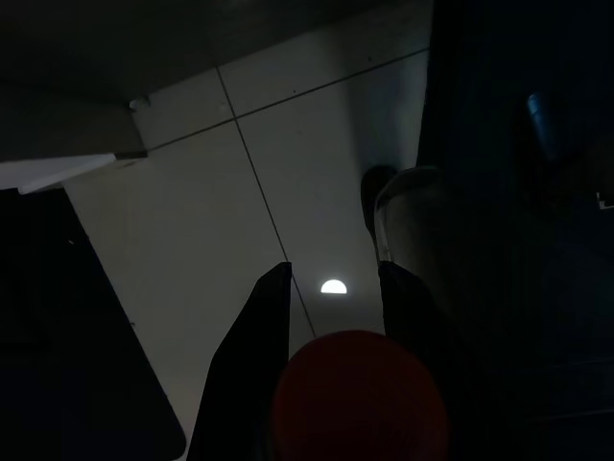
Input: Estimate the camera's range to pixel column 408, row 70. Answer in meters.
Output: about 0.565m
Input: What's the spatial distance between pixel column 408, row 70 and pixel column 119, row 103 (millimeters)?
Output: about 427mm
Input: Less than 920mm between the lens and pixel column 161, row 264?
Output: yes
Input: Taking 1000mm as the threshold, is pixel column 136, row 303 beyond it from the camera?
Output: no
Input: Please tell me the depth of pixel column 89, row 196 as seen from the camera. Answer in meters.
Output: about 0.621m
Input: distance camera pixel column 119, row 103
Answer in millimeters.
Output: about 561mm
